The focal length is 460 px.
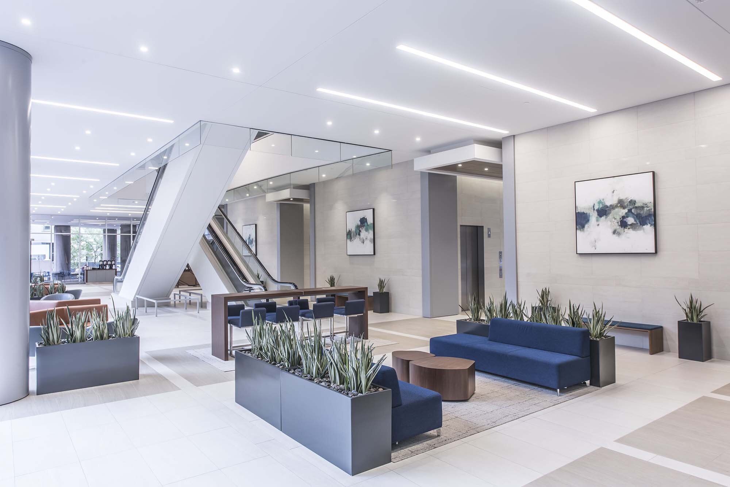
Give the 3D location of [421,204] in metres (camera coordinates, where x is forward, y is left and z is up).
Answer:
(10.74, -1.34, 0.93)

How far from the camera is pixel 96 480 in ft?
9.86

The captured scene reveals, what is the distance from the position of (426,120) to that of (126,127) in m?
4.85

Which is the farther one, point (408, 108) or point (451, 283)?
point (451, 283)

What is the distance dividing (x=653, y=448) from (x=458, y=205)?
27.2 ft

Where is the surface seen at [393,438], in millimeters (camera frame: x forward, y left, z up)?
(3430, -215, -1467)

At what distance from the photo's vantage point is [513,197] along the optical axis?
863 centimetres

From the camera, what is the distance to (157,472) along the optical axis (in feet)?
10.2

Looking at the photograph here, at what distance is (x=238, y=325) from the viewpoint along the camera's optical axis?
674cm

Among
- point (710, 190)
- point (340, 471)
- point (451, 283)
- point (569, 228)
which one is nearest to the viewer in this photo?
point (340, 471)

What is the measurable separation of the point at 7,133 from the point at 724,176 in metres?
8.58

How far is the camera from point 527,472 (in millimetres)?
3082

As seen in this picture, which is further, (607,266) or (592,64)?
(607,266)

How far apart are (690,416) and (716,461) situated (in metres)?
1.02

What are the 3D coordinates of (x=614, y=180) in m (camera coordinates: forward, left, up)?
(7.24, -3.95, 1.01)

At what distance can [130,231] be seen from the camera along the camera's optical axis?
25.9m

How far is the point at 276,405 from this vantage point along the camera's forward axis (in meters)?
3.88

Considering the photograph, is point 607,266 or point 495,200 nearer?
point 607,266

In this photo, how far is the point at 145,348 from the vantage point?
7.34 m

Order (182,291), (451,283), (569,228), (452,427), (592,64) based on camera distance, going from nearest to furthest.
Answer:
(452,427), (592,64), (569,228), (451,283), (182,291)

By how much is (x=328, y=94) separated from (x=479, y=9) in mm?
2638

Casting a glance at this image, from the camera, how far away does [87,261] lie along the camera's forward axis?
25016 millimetres

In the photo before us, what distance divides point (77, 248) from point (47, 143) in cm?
1897
